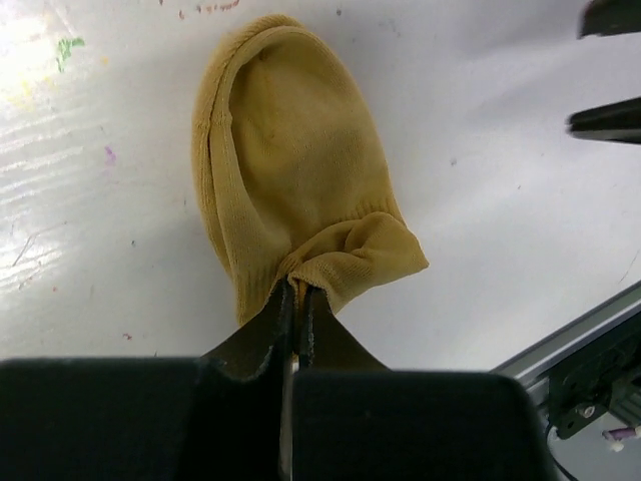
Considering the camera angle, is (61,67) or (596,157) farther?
(596,157)

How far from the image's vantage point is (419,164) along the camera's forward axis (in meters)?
0.16

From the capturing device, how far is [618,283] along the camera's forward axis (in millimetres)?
258

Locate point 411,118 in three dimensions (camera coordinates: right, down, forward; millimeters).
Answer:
(36, -49, 155)

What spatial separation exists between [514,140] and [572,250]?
0.295 feet

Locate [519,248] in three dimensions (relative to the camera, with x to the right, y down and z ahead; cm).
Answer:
(10.7, 0.3, 20.7)

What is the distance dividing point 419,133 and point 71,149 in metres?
0.12

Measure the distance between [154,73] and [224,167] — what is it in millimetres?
34

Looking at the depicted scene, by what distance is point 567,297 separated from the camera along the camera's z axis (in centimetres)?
24.0

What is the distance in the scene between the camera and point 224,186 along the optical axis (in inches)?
4.94

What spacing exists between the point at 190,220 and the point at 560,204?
188mm

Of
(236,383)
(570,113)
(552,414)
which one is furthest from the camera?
(552,414)

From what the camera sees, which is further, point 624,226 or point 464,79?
point 624,226

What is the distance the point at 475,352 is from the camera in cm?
22.5

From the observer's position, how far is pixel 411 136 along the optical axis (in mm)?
158

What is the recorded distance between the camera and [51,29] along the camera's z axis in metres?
0.10

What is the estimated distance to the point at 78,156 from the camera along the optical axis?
11.7cm

